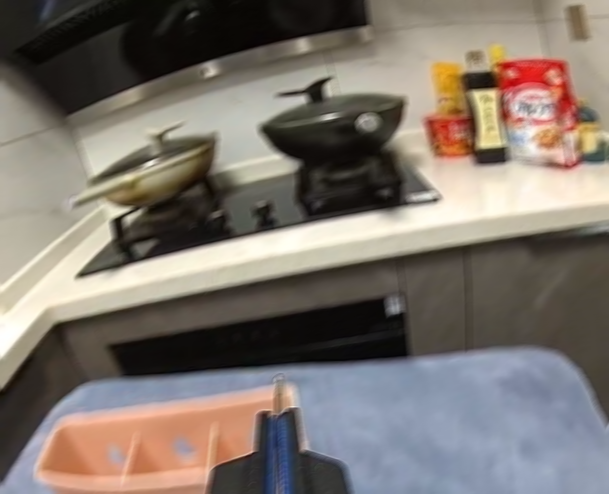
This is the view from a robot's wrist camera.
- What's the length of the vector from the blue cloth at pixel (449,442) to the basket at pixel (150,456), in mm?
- I'd say 269 millimetres.
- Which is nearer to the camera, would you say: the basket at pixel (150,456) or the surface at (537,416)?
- I'd say the basket at pixel (150,456).
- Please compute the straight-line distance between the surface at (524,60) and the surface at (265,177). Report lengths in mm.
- 764 millimetres
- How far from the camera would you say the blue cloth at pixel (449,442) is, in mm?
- The depth is 360 millimetres.
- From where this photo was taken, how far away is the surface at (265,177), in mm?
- About 1225 millimetres.
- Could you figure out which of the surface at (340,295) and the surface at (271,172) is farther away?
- The surface at (271,172) is deeper.
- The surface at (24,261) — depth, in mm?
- Roughly 883 millimetres from the viewpoint.
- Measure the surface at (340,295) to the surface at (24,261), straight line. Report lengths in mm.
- Straight line: 748 millimetres.
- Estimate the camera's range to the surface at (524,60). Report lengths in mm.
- The camera is 843 millimetres from the surface at (524,60).
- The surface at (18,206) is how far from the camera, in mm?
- I'd say 897 millimetres.
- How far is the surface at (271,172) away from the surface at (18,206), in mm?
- ~693 millimetres
